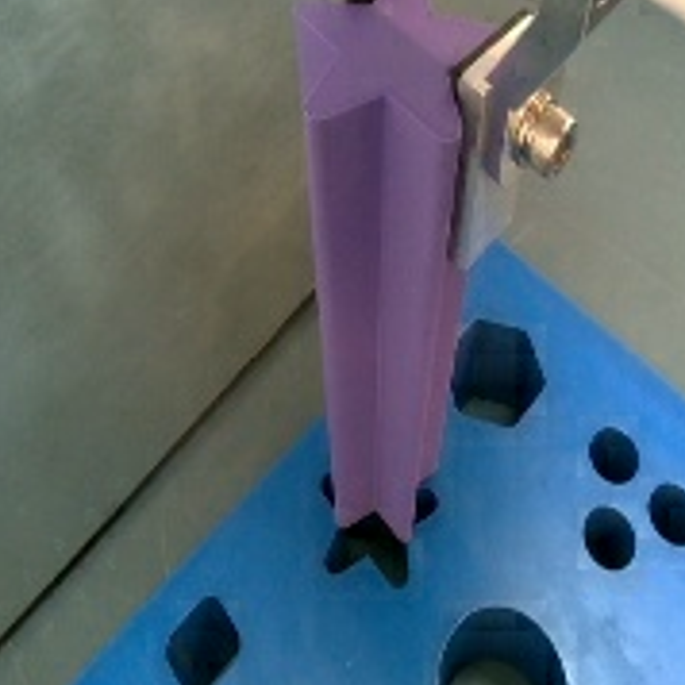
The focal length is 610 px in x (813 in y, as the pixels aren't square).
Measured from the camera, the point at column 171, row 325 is 31.3cm away.
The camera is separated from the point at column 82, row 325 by 29.5cm.
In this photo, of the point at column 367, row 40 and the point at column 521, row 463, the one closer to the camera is the point at column 367, row 40.
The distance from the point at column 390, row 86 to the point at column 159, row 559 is 23.5cm.
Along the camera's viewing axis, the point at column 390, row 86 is 11.3cm out.
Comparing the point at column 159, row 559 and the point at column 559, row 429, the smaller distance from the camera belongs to the point at column 559, row 429.
